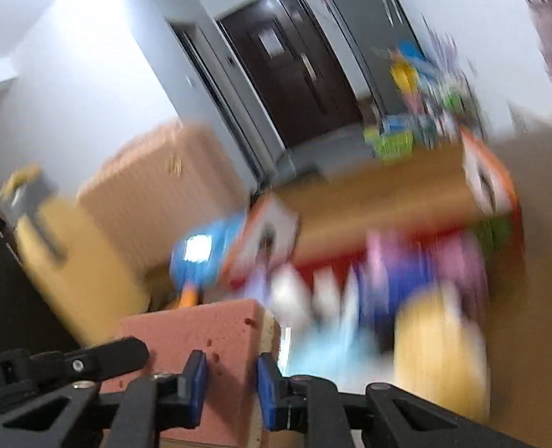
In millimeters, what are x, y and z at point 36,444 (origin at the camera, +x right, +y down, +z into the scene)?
(-45, 41, 48)

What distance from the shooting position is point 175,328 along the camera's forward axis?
6.36 inches

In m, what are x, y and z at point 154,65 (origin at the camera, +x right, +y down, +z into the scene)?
(-0.954, -1.341, 2.696)

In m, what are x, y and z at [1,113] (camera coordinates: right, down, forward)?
(-2.894, -1.339, 3.013)

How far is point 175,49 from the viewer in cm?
315.4

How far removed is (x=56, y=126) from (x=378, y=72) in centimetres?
296.3

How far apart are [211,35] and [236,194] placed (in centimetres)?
427.6

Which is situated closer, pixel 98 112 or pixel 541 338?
pixel 541 338

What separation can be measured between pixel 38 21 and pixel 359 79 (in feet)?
12.280

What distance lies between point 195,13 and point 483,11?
3792mm

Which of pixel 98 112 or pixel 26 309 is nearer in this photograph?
pixel 26 309

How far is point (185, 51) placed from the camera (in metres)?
3.325

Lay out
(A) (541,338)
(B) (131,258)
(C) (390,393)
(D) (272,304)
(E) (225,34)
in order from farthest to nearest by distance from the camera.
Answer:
(E) (225,34), (B) (131,258), (D) (272,304), (A) (541,338), (C) (390,393)

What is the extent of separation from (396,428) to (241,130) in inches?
160.60

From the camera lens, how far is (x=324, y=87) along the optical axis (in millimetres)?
4551

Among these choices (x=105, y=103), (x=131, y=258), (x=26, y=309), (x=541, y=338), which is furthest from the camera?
(x=105, y=103)

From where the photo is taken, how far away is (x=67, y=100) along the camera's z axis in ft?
9.310

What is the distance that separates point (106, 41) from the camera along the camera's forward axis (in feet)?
8.359

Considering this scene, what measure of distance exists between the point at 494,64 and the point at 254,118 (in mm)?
3493

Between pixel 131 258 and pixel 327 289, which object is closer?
pixel 327 289

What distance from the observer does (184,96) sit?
3.009 metres

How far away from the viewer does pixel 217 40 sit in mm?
4313

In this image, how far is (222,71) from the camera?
161.82 inches
